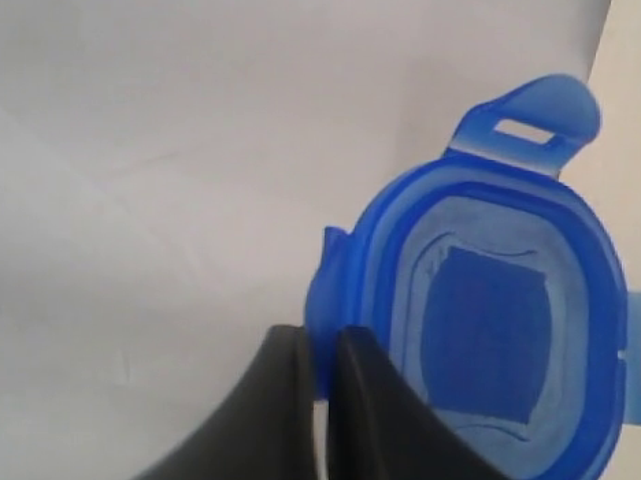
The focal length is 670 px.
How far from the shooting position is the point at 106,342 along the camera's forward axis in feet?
1.378

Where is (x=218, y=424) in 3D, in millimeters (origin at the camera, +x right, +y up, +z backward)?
(-12, -22, -82)

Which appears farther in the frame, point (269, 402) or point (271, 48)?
point (271, 48)

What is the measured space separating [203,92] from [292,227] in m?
0.101

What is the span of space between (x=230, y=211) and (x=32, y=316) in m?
0.133

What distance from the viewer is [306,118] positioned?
0.430 m

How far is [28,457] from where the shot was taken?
1.371ft

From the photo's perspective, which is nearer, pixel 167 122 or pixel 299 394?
pixel 299 394

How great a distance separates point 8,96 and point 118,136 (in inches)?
2.49

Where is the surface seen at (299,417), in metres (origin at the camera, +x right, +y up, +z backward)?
(-0.003, -0.022, -0.085)

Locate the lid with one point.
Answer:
(497, 327)

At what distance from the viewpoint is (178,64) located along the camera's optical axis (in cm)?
41.0

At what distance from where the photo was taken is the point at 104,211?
0.410m

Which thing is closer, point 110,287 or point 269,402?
point 269,402

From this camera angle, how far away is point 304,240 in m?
0.439

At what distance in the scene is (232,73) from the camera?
0.417m

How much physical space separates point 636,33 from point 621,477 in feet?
0.893

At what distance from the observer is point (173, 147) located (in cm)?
41.5
